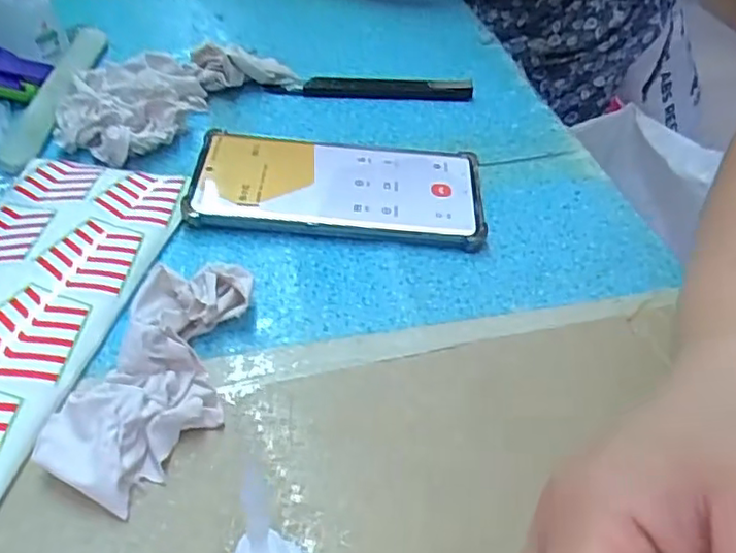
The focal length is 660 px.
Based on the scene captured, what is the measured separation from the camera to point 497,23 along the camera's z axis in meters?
0.781

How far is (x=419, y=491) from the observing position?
0.869 ft

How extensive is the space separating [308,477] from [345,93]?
0.985ft

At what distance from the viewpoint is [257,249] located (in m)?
0.358

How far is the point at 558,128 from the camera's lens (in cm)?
46.1

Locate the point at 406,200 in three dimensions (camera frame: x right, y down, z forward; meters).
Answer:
(0.022, -0.043, 0.376)

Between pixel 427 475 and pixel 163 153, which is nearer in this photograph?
pixel 427 475

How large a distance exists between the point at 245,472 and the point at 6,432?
0.308ft

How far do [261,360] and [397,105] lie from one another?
24.6cm

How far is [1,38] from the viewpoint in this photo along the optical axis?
0.465m

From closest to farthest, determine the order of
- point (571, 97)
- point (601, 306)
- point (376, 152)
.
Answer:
1. point (601, 306)
2. point (376, 152)
3. point (571, 97)

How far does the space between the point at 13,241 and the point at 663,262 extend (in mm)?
344

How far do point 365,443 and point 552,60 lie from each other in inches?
22.63

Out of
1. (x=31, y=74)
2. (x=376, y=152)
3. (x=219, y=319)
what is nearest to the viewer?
(x=219, y=319)

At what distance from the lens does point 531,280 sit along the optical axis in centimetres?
35.4

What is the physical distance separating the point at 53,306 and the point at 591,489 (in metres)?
0.243

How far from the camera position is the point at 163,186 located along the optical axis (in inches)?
14.74

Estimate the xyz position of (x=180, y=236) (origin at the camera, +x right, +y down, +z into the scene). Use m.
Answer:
(-0.103, -0.022, 0.360)

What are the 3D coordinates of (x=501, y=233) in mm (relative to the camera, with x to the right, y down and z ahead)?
(77, -25, 379)

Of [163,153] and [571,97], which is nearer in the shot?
[163,153]

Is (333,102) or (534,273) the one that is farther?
(333,102)

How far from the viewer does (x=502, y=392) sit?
0.300 meters

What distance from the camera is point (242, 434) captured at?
0.275 metres
